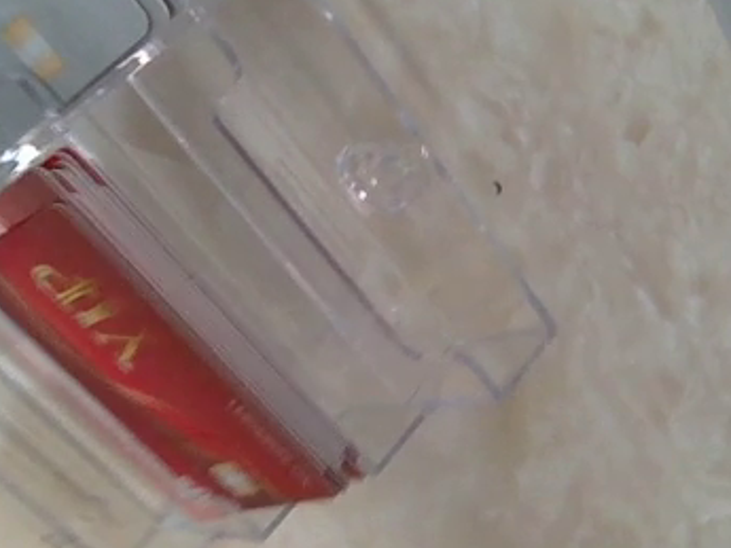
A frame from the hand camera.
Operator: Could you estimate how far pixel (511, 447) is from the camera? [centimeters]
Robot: Its depth is about 31.0 cm.
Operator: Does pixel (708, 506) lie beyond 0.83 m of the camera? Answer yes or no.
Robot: No
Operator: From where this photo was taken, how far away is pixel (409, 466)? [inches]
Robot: It's roughly 11.1 in from the lens.
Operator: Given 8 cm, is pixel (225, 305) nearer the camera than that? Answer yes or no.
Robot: No
